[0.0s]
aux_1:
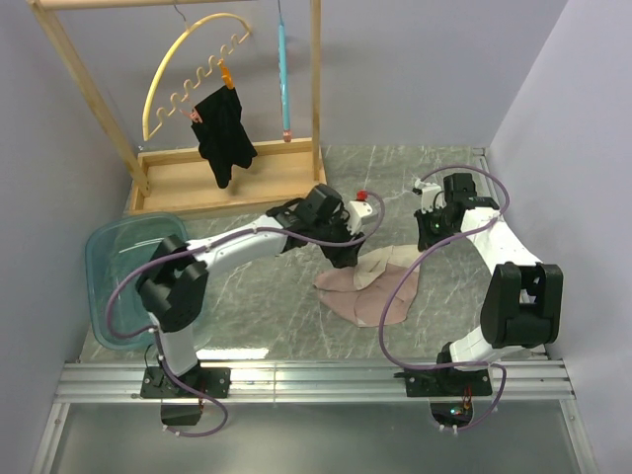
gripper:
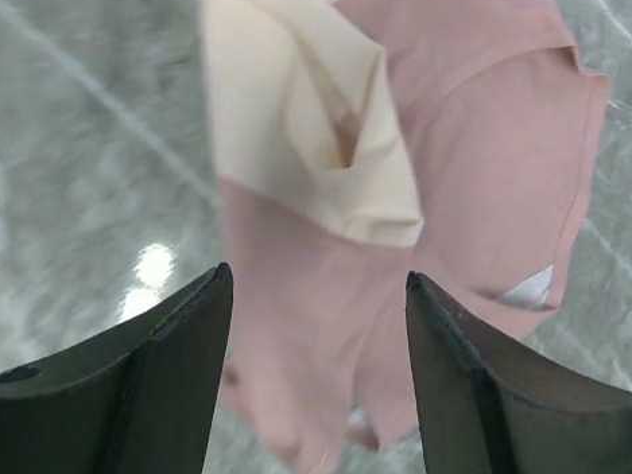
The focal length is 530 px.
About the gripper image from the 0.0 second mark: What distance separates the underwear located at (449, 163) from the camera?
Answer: Approx. 10.5 inches
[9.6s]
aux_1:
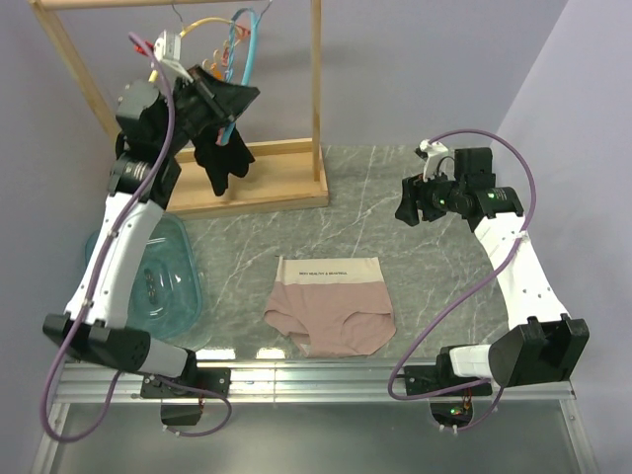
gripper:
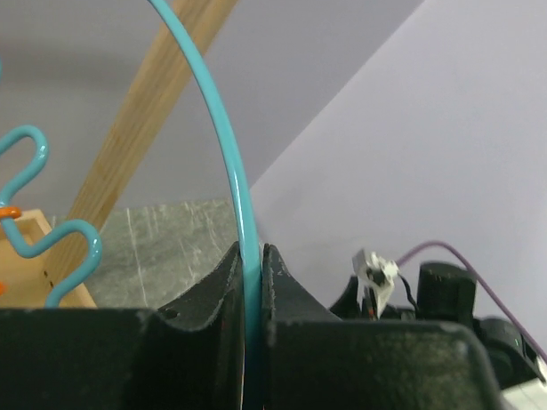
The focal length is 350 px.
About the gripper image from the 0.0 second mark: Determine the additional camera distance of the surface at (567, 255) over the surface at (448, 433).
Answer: Approx. 7.2 inches
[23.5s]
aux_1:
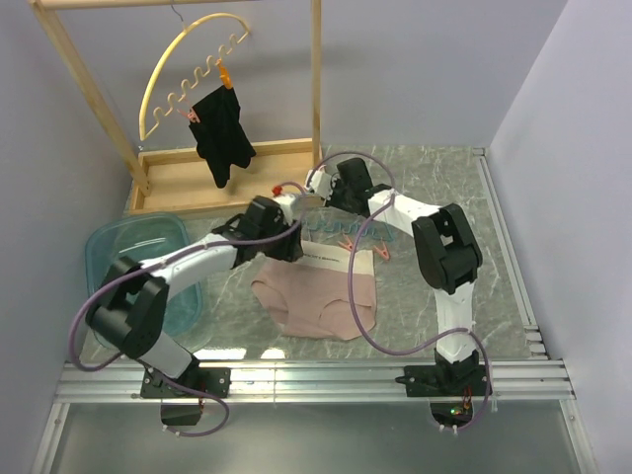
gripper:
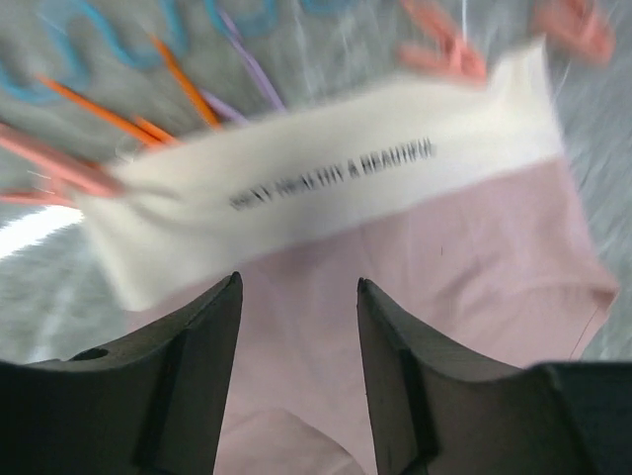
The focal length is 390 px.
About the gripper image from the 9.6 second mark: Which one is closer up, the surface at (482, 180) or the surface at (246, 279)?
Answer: The surface at (246, 279)
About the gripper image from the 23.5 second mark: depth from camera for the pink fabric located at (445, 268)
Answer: Approx. 9.9 inches
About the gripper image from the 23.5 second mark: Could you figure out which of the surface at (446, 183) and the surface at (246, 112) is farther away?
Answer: The surface at (446, 183)
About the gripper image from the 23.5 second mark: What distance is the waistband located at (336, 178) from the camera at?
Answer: Approx. 8.8 inches
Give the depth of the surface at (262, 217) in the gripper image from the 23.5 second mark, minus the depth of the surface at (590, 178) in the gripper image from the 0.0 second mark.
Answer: -2.4 inches
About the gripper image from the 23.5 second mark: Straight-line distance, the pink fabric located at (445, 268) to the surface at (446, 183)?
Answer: Approx. 2.2 inches
